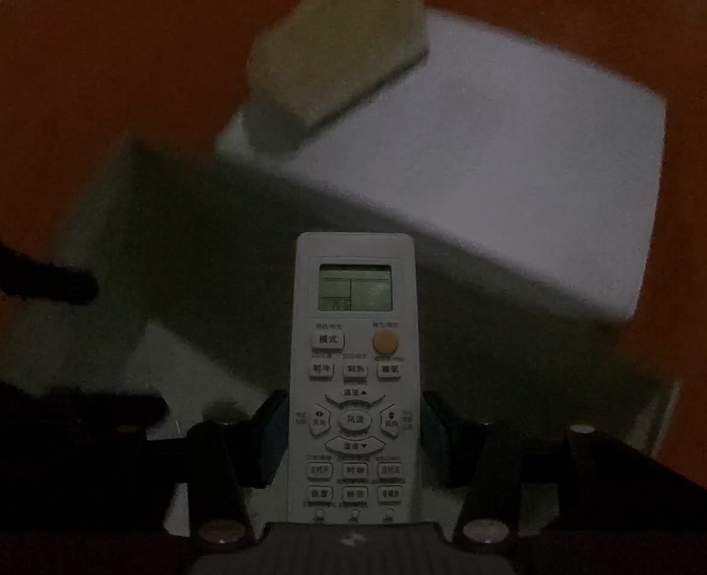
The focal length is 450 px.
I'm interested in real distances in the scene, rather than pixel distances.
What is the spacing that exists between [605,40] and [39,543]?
559mm

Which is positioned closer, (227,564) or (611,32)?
(227,564)

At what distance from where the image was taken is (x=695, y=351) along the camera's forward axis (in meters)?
0.273

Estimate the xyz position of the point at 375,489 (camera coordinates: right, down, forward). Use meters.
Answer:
(0.006, 0.057, 0.119)

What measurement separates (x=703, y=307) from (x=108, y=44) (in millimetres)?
736

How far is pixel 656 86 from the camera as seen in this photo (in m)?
0.355

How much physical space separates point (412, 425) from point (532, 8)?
1.606 feet

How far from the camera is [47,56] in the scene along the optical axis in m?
0.498

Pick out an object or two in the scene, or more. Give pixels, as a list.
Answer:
- white box (505, 161)
- white air-conditioner remote (355, 366)
- dark open box (213, 264)

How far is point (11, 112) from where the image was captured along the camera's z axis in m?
0.468

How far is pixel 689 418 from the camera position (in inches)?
10.15

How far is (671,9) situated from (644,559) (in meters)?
0.670

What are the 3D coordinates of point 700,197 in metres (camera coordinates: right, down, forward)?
(0.313, -0.086, 0.311)

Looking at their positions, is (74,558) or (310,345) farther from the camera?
(310,345)

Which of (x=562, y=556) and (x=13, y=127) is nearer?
(x=562, y=556)

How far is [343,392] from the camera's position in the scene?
12.7 centimetres

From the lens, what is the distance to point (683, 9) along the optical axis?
39.9 centimetres

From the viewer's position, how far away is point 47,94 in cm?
46.6
